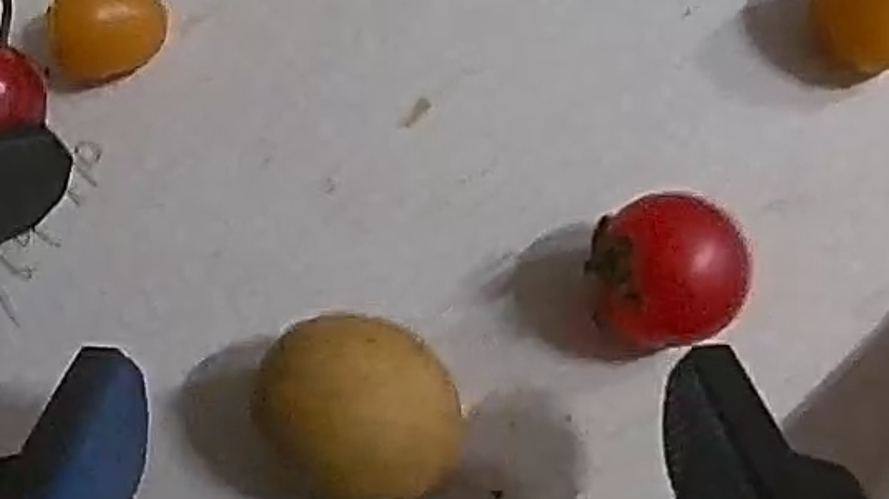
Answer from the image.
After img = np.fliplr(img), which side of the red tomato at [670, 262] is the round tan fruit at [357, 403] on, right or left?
right
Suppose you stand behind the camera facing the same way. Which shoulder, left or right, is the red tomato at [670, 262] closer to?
right
